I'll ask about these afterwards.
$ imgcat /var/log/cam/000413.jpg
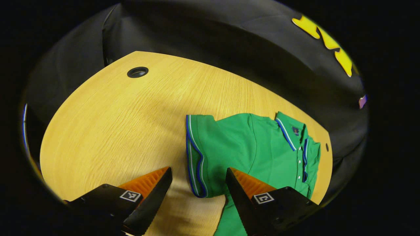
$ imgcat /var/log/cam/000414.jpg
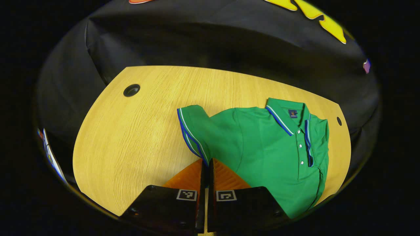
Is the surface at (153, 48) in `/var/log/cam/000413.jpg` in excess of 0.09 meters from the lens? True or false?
true
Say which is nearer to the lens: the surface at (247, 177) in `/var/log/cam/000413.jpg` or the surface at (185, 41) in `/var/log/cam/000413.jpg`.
surface at (247, 177) in `/var/log/cam/000413.jpg`
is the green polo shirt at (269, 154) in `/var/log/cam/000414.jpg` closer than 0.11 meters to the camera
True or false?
false
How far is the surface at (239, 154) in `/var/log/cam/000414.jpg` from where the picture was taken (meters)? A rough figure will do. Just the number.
0.18
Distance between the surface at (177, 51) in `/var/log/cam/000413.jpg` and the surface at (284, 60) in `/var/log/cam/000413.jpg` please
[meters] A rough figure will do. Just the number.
0.30
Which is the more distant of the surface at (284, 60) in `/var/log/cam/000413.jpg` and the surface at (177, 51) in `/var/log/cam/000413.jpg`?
surface at (177, 51) in `/var/log/cam/000413.jpg`
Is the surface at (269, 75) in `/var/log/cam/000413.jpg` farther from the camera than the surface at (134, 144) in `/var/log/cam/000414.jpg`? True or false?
true
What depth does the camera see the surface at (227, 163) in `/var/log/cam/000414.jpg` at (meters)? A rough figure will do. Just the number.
0.17
